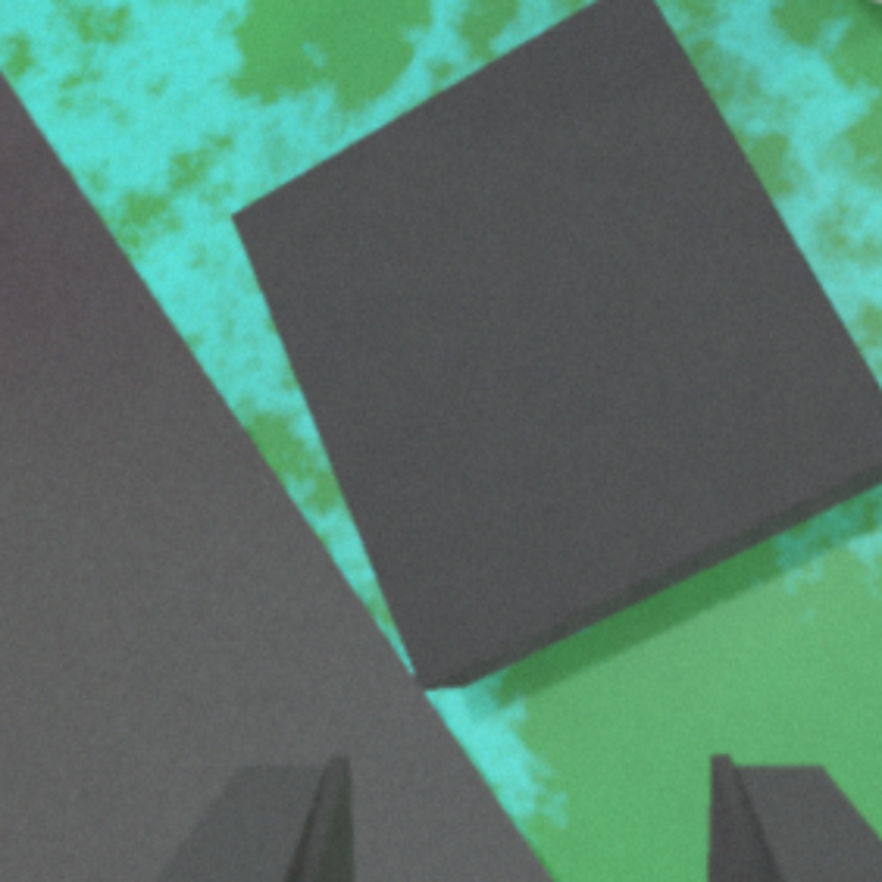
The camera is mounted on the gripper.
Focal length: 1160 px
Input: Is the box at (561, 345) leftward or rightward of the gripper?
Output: right
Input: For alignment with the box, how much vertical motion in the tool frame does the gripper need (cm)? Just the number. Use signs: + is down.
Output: -0.1
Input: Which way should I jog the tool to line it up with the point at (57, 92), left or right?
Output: left
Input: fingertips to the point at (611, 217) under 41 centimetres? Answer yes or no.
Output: Yes
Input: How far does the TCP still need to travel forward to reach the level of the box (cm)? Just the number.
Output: 21.8
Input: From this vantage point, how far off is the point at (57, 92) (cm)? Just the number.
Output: 40.6
